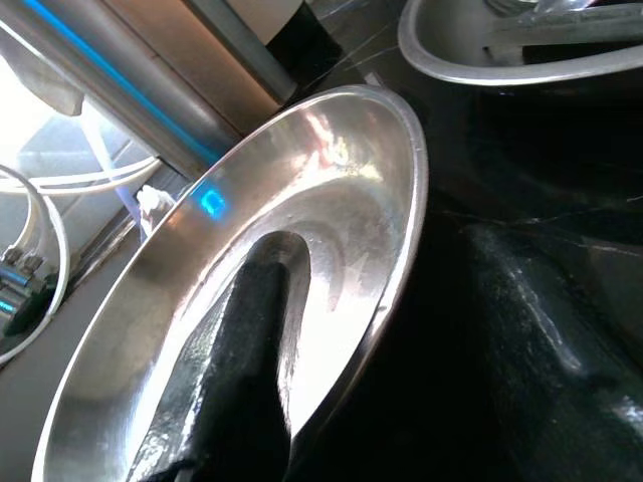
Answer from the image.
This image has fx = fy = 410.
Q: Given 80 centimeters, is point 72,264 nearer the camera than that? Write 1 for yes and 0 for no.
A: 1
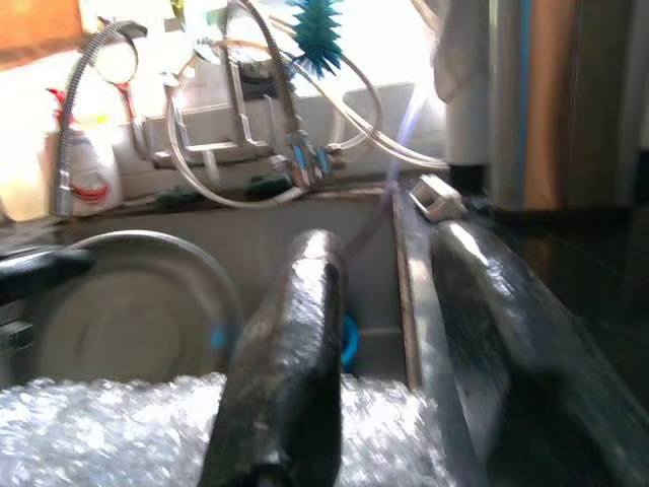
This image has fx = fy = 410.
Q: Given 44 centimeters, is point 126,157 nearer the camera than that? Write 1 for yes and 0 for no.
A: 0
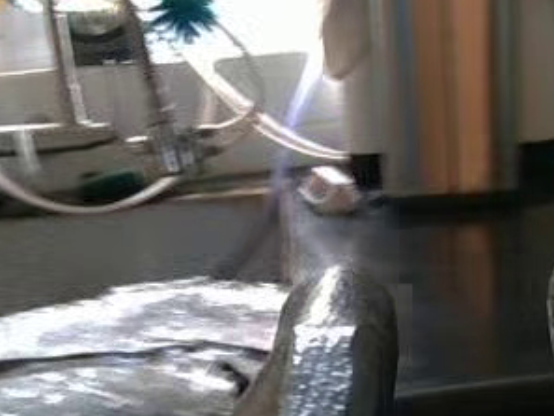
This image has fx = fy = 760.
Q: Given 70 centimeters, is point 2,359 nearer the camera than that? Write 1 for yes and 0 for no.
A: 1
